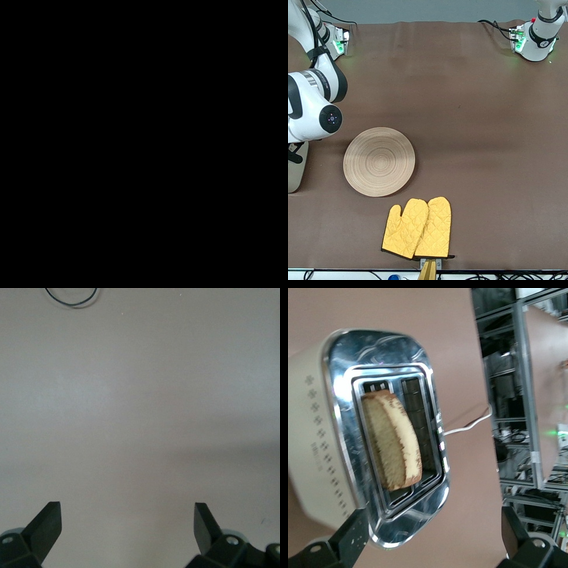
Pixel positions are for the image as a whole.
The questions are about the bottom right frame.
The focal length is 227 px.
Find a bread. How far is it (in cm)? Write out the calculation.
Position in the image: (392, 440)
Endpoints: (379, 390), (406, 487)
Size in the image = sqrt((406 - 379)**2 + (487 - 390)**2) = 101 px
Real size ~ 9.9 cm
Distance = focal length * real size / size in the image = 227 * 9.9 / 101 = 22.3 cm
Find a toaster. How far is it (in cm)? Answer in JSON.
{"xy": [312, 433], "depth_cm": 22.9}
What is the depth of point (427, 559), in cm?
55.5
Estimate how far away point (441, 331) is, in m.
0.629
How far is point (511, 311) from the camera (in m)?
1.319
